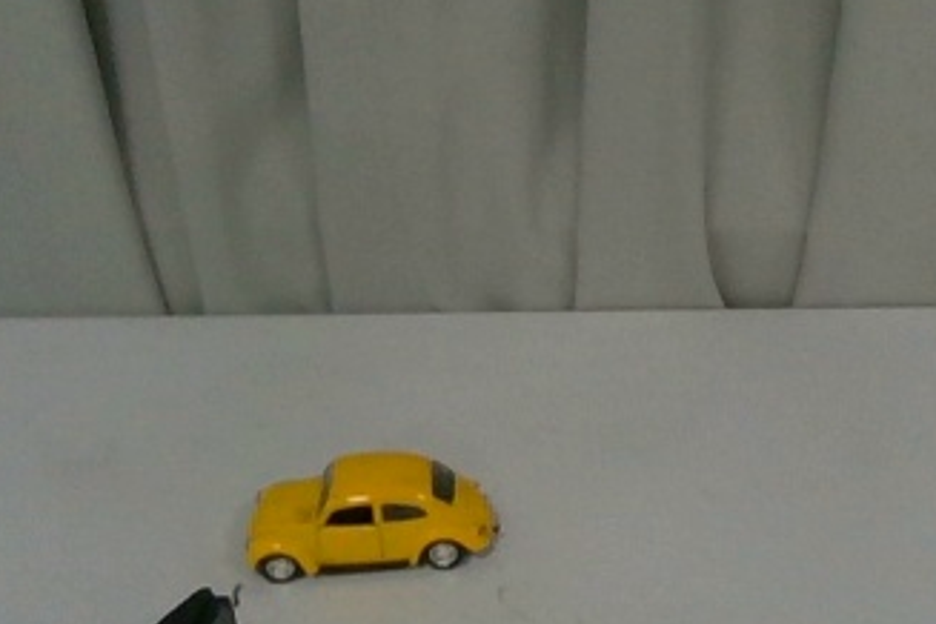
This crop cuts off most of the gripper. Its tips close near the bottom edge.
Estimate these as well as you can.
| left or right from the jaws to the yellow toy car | Left |
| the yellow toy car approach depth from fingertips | 28 centimeters |
